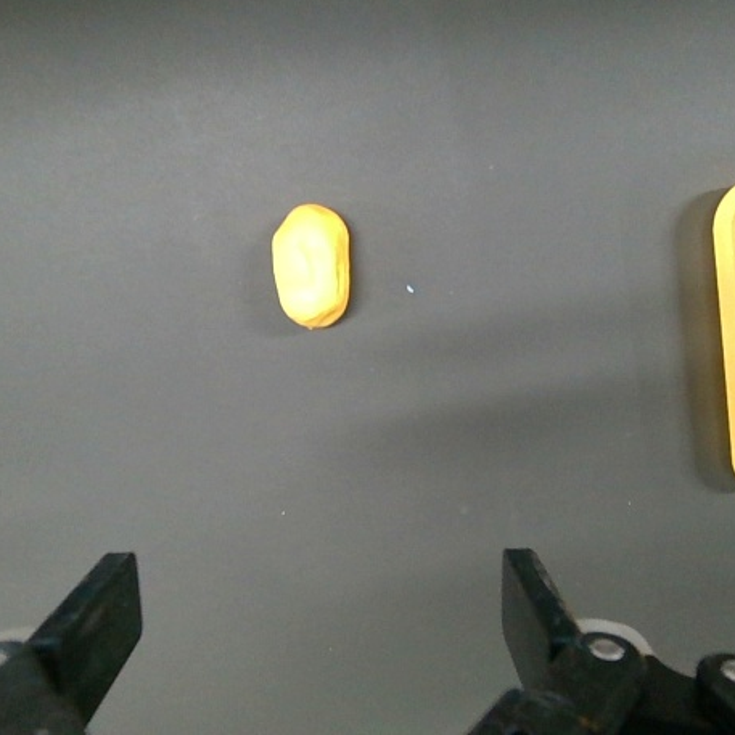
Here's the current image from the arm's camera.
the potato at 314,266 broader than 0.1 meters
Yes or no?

No.

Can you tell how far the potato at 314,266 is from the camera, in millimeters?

454 millimeters.

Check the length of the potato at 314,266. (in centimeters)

Maybe 9.4 centimeters.

